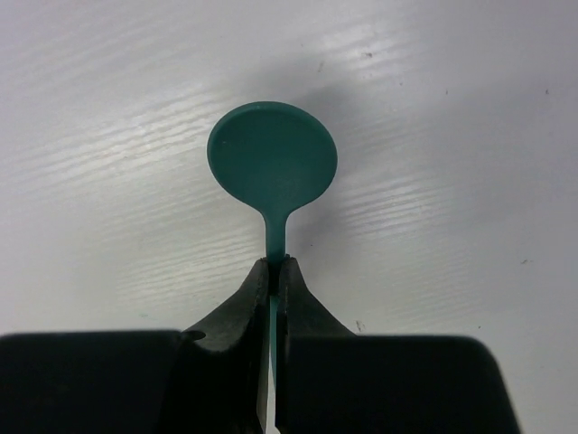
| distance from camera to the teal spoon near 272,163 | 4.7in. |
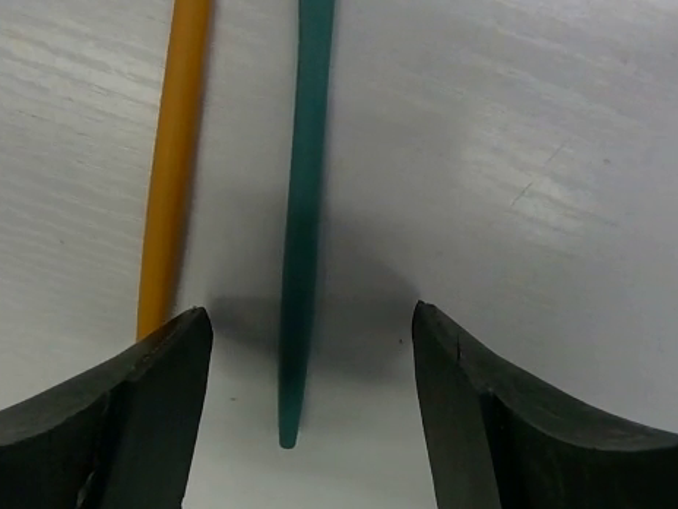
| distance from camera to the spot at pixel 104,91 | 5.0in. |
